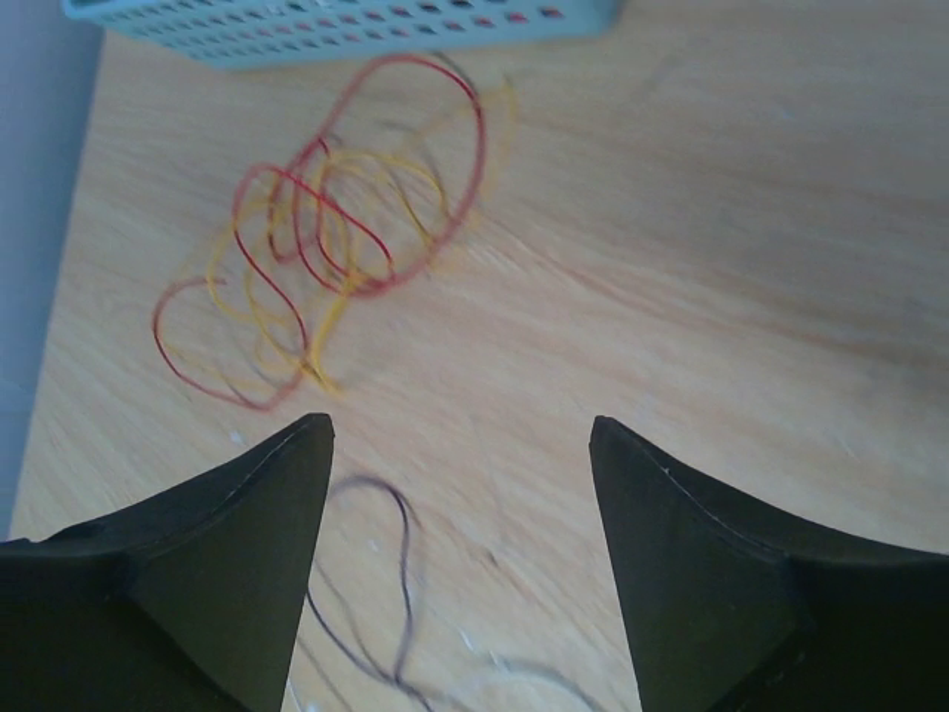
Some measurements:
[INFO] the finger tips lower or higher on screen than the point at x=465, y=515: higher
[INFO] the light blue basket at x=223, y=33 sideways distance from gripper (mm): left by 121
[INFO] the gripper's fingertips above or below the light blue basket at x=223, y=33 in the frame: below
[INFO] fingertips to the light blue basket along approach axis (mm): 226
